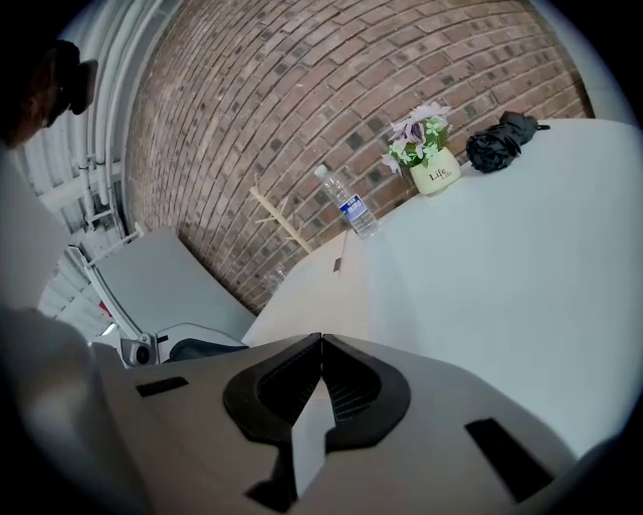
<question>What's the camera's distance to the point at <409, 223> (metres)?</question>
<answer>0.300 m</answer>
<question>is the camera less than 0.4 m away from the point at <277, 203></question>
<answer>no</answer>
